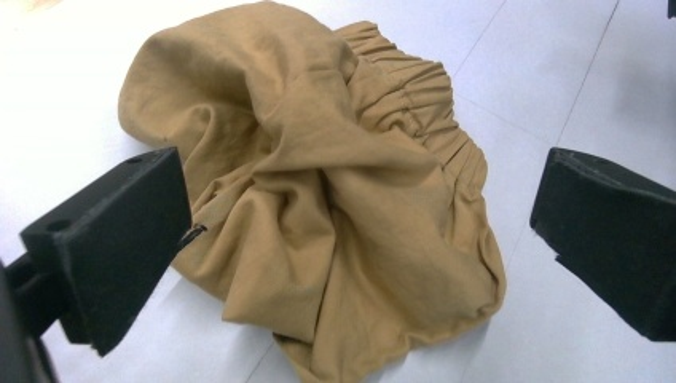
* **the surface at (381, 24) distance from the surface at (284, 40):** 15.9 centimeters
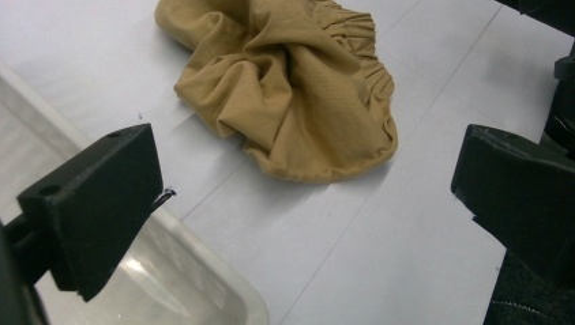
* **the surface at (444, 151) distance from the surface at (459, 240):** 8.5 centimeters
